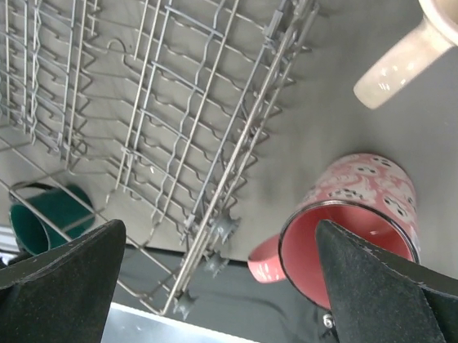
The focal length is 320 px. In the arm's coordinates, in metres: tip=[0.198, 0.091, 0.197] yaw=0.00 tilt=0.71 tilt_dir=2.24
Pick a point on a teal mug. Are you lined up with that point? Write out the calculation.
Teal mug: at (54, 203)
Where the gripper would land if it went straight down: (314, 146)
Offset right in the image ≈ -0.359 m
Offset up in the image ≈ -0.119 m
Image right, in the arm's axes = (cos(yaw), sin(yaw)) = (cos(0.00), sin(0.00)) = (1.000, 0.000)
Image up, in the arm's axes = (-sin(yaw), cos(yaw)) = (0.000, 1.000)
Move = offset right × image right + offset up × image up = -0.359 × (1.000, 0.000) + (-0.119) × (0.000, 1.000) = (-0.359, -0.119) m
New position = tip + move = (0.198, 0.091) + (-0.359, -0.119) = (-0.161, -0.028) m
Distance to move = √((-0.359)² + (-0.119)²) = 0.378 m
Lined up (within 0.02 m)? 0.378 ≥ 0.02, so no
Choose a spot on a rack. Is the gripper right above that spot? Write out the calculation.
Rack: at (132, 91)
Where the gripper would land if it went straight down: (314, 146)
Offset right in the image ≈ -0.223 m
Offset up in the image ≈ 0.042 m
Image right, in the arm's axes = (cos(yaw), sin(yaw)) = (cos(0.00), sin(0.00)) = (1.000, 0.000)
Image up, in the arm's axes = (-sin(yaw), cos(yaw)) = (0.000, 1.000)
Move = offset right × image right + offset up × image up = -0.223 × (1.000, 0.000) + 0.042 × (0.000, 1.000) = (-0.223, 0.042) m
New position = tip + move = (0.198, 0.091) + (-0.223, 0.042) = (-0.025, 0.133) m
Distance to move = √((-0.223)² + 0.042²) = 0.227 m
Lined up (within 0.02 m)? 0.227 ≥ 0.02, so no
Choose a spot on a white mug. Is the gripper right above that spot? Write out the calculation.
White mug: at (455, 8)
Where the gripper would land if it went straight down: (314, 146)
Offset right in the image ≈ 0.090 m
Offset up in the image ≈ 0.112 m
Image right, in the arm's axes = (cos(yaw), sin(yaw)) = (cos(0.00), sin(0.00)) = (1.000, 0.000)
Image up, in the arm's axes = (-sin(yaw), cos(yaw)) = (0.000, 1.000)
Move = offset right × image right + offset up × image up = 0.090 × (1.000, 0.000) + 0.112 × (0.000, 1.000) = (0.090, 0.112) m
New position = tip + move = (0.198, 0.091) + (0.090, 0.112) = (0.288, 0.203) m
Distance to move = √(0.090² + 0.112²) = 0.144 m
Lined up (within 0.02 m)? 0.144 ≥ 0.02, so no
